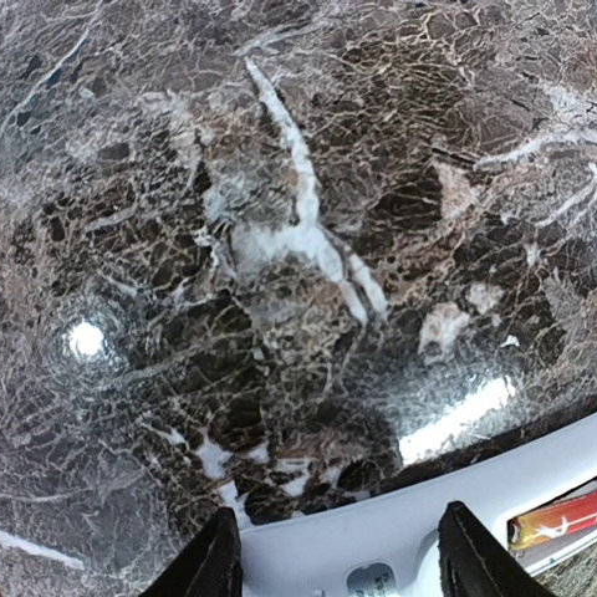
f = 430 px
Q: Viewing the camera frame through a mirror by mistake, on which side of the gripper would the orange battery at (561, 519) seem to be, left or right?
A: left
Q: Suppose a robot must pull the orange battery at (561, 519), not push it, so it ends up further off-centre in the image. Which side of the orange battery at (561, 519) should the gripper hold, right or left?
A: right
